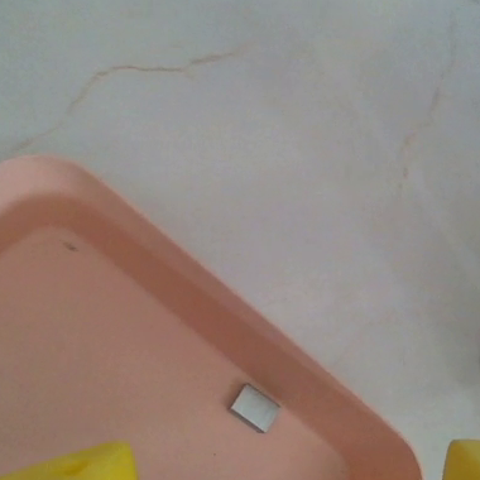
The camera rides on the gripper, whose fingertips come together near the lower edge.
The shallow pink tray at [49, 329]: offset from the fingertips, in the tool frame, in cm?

left 8.8 centimeters / down 2.3 centimeters / forward 8.6 centimeters

